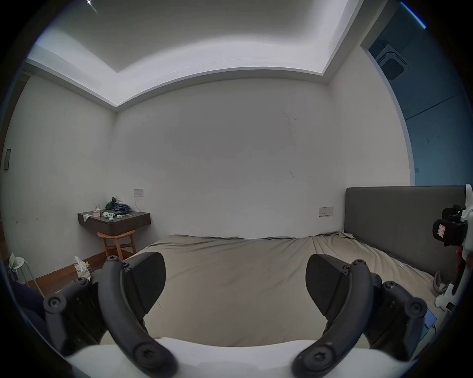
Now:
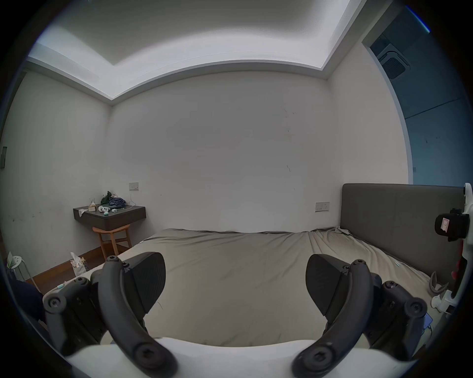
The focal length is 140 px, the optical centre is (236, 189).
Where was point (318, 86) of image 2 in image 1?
[319, 91]
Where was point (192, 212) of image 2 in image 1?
[196, 218]
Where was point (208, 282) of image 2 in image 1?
[213, 287]
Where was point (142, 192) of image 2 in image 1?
[146, 198]
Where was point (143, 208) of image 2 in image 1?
[148, 214]
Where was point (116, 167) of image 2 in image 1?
[120, 173]
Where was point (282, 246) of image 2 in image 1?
[286, 252]
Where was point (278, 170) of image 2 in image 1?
[282, 176]
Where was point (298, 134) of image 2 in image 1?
[300, 140]
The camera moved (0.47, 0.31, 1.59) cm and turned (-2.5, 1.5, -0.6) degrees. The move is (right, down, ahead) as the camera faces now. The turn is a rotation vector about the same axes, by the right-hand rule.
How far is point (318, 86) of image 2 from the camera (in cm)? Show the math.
Match in image 1: (319, 91)
Lens distortion: too large to triangulate
Depth by eye ≈ 121.1 cm
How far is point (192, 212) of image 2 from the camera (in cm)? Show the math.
Match in image 1: (196, 218)
Lens distortion: small
Corrected for the turn = (196, 218) rotated by (2.5, -1.5, 0.6) degrees = (192, 211)
Shift in y = 211 - 212 = -1 px, too small to triangulate
Depth by eye ≈ 140.7 cm
